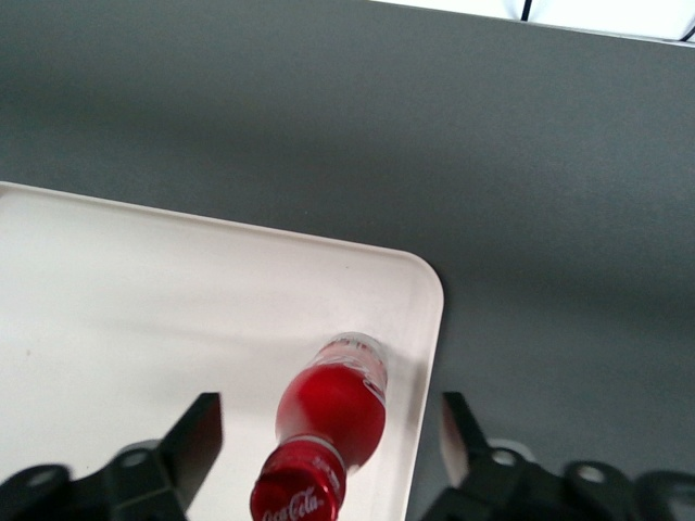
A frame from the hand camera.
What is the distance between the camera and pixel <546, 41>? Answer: around 0.31 m
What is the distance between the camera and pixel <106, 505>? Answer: around 0.08 m
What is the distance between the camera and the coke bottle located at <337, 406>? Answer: around 0.19 m
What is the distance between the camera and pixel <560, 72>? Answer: around 0.31 m
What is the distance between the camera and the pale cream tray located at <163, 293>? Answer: around 0.32 m
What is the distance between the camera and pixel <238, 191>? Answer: around 0.32 m
